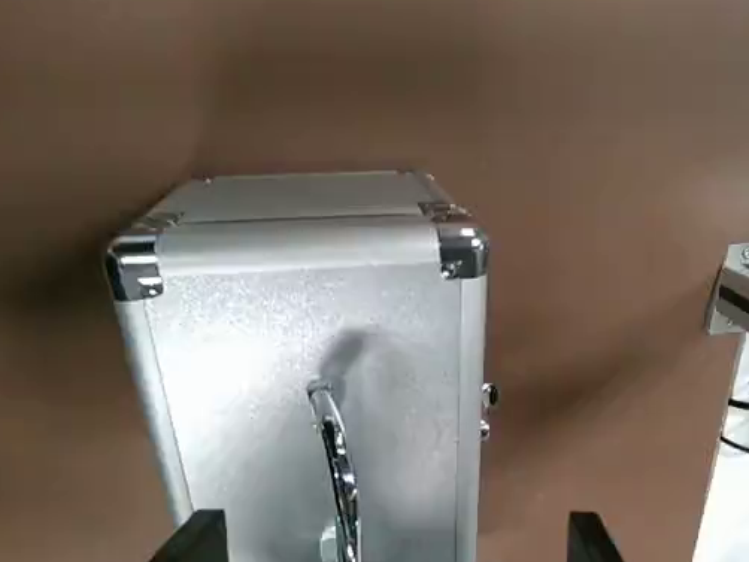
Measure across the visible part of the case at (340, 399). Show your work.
Actual size ≈ 15.0 cm
Edges: (151, 430), (482, 377)
Size in pixels = √((482 - 151)² + (430 - 377)²) = 335 px
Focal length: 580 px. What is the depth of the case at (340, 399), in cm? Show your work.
Depth = focal length × actual size / size in pixels = 580 × 15.0 / 335 = 26.0 cm
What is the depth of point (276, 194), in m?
0.306
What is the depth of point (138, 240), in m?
0.227
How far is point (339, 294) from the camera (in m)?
0.244
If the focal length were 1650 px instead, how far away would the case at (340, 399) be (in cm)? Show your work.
Depth = focal length × actual size / size in pixels = 1650 × 15.0 / 335 = 73.9 cm
